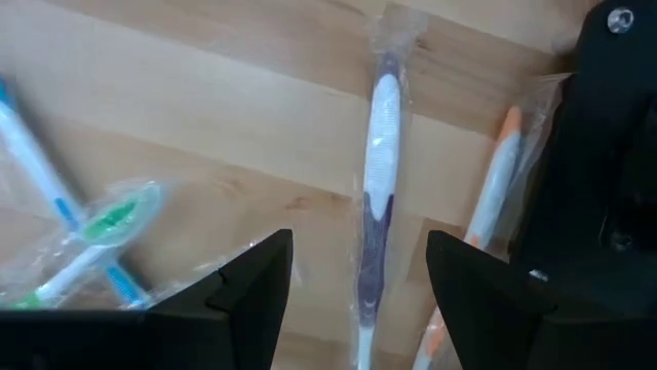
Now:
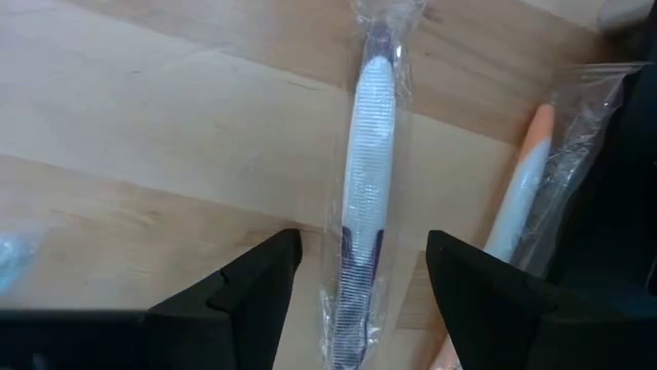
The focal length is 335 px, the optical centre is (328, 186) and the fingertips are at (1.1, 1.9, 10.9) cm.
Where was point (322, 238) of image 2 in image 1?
[349, 204]
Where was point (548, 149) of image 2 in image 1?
[519, 139]
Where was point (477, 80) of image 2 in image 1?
[461, 89]
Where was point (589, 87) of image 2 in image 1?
[540, 92]
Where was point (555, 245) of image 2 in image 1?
[523, 210]
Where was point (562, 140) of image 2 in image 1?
[527, 132]
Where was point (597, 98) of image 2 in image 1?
[544, 99]
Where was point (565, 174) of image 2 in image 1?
[525, 156]
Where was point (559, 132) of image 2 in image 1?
[526, 126]
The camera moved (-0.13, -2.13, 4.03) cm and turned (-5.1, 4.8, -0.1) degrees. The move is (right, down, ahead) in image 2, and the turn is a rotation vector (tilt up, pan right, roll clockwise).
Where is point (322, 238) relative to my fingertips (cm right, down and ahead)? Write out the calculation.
Match in image 1: (349, 204)
Lens distortion: small
Corrected for the turn = (349, 204) rotated by (5.1, -4.8, 0.1) degrees = (321, 174)
Parallax in y = 174 - 238 = -64 px
Pixels from centre = 174 - 186 = -12 px
Depth = (focal length * move down - pixels from centre * move ahead) / parallax = (335 * (-2.13) - (-12) * 4.03) / (-64) = (-713.55 - (-48.36)) / (-64) = -665.19 / (-64) = 10.4 cm
Right of the camera = (x - centre x) * depth / focal length = (322 - 328) * 10.4 / 335 = -0.2 cm
Down from the camera = (y - centre y) * depth / focal length = (238 - 186) * 10.4 / 335 = 1.6 cm
Offset = (right, down, depth) - fingertips = (-0.2, 1.6, 10.4) - (1.1, 1.9, 10.9) = (-1.3, -0.3, -0.5) cm
Between the fingers? yes
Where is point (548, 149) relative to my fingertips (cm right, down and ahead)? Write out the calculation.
Match in image 1: (519, 139)
Lens distortion: small
Corrected for the turn = (519, 139) rotated by (5.1, -4.8, 0.1) degrees = (486, 111)
Parallax in x = 486 - 548 = -62 px
Pixels from centre = 486 - 328 = 158 px
Depth = (focal length * move right - pixels from centre * move ahead) / parallax = (335 * (-0.13) - 158 * 4.03) / (-62) = (-43.55 - 636.74) / (-62) = -680.29 / (-62) = 11.0 cm
Right of the camera = (x - centre x) * depth / focal length = (548 - 328) * 11.0 / 335 = 7.2 cm
Down from the camera = (y - centre y) * depth / focal length = (149 - 186) * 11.0 / 335 = -1.2 cm
Offset = (right, down, depth) - fingertips = (7.2, -1.2, 11.0) - (1.1, 1.9, 10.9) = (6.1, -3.1, 0.1) cm
Between the fingers? no
